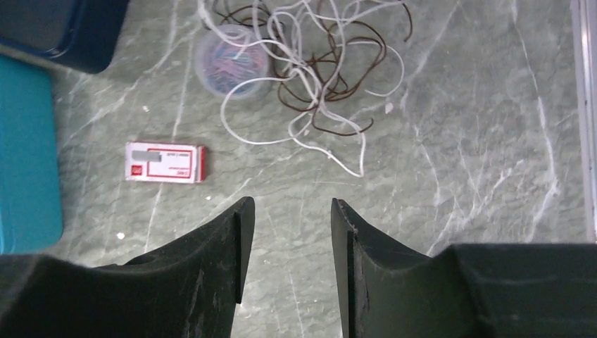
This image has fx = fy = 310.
Prompt: Can you estimate how long the small red-and-white box is, in mm? Leave out the unit.
Response: 74

Prompt: To grasp the small red-and-white box, what opening width is needed, in mm? Leave out the unit.
Response: 36

Prompt: Depth reading at the small red-and-white box, in mm? Leave out the unit.
Response: 289

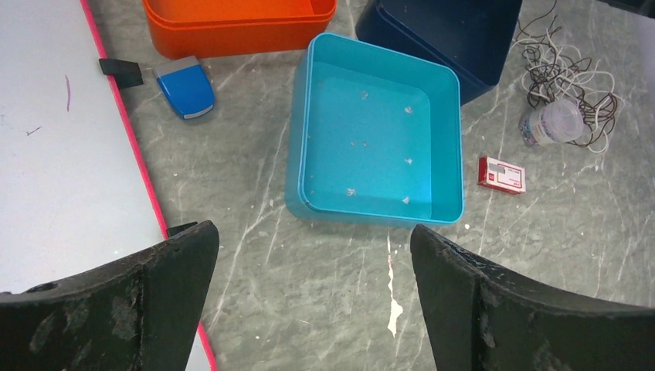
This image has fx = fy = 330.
Prompt: To grasp the blue eraser, what opening width is needed, in mm? Leave out the unit.
Response: 42

Prompt: Depth reading at the navy bin, in mm? Leave out the unit.
Response: 480

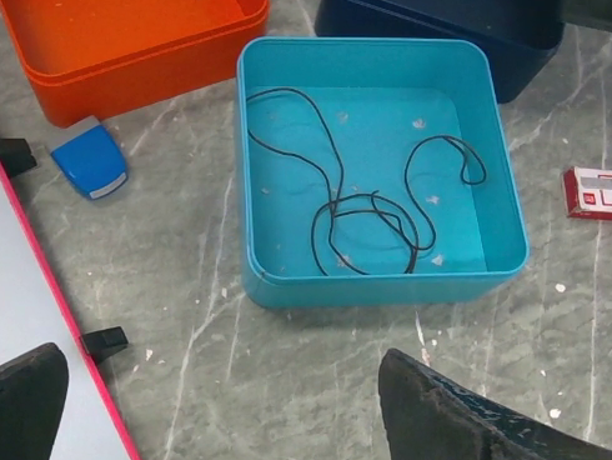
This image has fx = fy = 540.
Prompt: Depth reading at the navy bin, in mm? Leave out the unit.
Response: 474

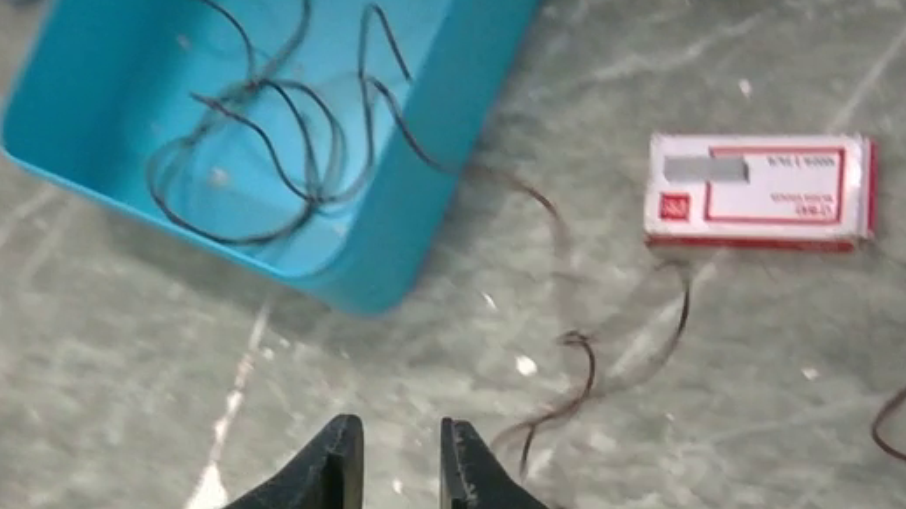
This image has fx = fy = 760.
Prompt: Depth reading at the teal bin, in mm? Leave out the unit.
Response: 363

